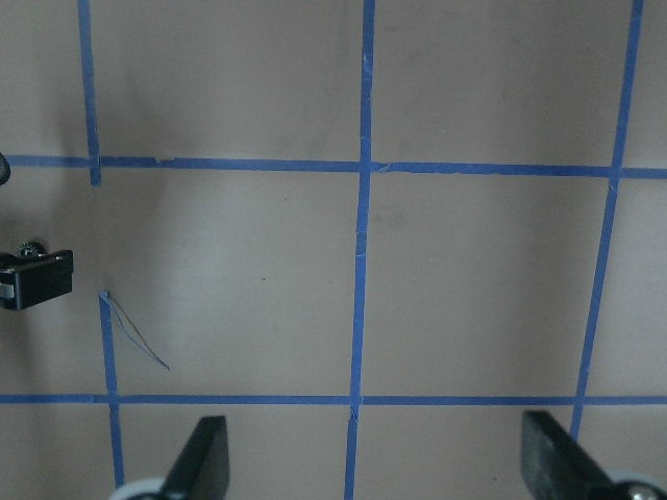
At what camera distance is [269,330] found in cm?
48.2

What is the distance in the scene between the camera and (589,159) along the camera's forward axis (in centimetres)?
45.6

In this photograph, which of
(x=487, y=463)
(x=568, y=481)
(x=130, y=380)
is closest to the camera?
(x=568, y=481)

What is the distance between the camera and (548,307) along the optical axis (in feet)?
1.60

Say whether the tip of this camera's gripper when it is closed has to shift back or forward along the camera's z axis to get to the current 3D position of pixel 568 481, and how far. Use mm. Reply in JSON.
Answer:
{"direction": "back", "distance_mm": 45}

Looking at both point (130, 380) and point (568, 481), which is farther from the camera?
point (130, 380)

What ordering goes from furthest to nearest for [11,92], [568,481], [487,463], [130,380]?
1. [487,463]
2. [130,380]
3. [11,92]
4. [568,481]

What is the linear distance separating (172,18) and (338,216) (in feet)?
0.73

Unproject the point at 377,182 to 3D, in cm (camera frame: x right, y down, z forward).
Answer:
(3.9, -6.3, 45.3)

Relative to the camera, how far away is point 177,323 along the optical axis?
0.48 m

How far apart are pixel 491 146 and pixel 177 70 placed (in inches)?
11.43

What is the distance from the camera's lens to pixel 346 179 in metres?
0.45

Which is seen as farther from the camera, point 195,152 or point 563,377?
point 563,377

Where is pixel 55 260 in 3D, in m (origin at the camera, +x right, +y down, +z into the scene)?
(-0.204, 0.008, 0.352)

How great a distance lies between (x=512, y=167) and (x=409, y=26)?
0.520ft

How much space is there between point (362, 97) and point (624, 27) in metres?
0.24

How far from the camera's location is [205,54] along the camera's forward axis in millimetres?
422

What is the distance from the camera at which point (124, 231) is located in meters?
0.45

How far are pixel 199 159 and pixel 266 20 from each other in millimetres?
135

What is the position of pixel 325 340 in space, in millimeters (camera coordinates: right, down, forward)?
(-10, 90, 487)

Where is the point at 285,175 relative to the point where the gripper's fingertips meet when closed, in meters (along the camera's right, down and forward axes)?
(-0.059, -0.127, 0.288)

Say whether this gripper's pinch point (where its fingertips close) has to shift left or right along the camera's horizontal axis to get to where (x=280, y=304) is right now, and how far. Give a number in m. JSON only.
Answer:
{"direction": "left", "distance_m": 0.066}

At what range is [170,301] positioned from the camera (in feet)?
1.54

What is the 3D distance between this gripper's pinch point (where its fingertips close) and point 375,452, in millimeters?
392

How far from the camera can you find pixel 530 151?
452mm

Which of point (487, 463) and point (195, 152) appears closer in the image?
point (195, 152)

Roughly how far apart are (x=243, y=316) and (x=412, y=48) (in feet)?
0.97
